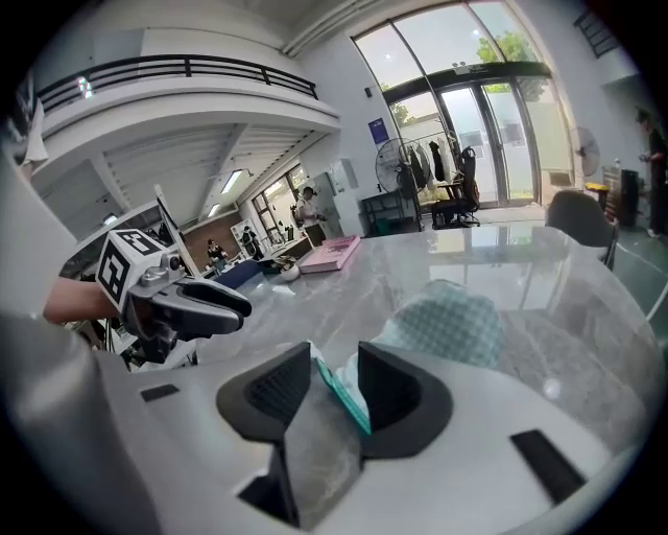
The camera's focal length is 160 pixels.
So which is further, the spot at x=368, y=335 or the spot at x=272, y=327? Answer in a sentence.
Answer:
Looking at the spot at x=368, y=335 and the spot at x=272, y=327, the one further back is the spot at x=272, y=327.
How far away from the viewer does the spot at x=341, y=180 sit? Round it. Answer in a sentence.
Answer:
The camera is separated from the spot at x=341, y=180 by 3.1 m.
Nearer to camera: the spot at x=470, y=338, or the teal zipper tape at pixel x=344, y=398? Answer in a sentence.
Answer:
Of the spot at x=470, y=338 and the teal zipper tape at pixel x=344, y=398, nearest the camera position is the spot at x=470, y=338.
